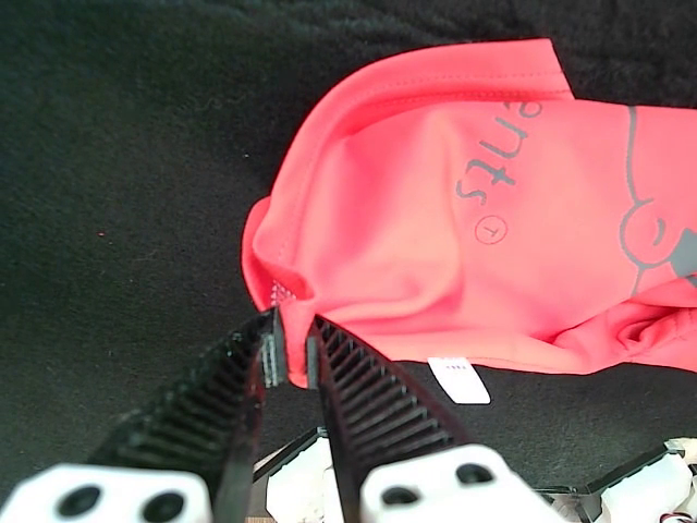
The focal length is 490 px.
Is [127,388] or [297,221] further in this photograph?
[127,388]

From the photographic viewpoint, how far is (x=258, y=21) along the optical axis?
169 mm

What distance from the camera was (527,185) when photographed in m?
0.183

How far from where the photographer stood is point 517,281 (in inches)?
7.79

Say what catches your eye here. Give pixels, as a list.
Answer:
- small white label (461, 381)

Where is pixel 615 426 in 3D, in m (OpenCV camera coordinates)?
(0.137, 0.084, 0.244)

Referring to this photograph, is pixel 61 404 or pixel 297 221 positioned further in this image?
pixel 61 404

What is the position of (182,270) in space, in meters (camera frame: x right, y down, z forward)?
(-0.065, 0.007, 0.210)

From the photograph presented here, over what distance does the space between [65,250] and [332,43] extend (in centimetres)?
13.7

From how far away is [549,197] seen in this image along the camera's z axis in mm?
188

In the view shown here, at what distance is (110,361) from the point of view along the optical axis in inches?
9.32

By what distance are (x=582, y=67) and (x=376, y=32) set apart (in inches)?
2.92

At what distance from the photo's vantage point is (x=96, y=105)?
7.12 inches

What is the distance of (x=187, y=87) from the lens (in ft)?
0.586

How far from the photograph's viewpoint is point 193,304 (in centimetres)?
22.3

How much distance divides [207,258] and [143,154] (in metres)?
0.049

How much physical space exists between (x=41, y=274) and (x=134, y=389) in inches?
2.77
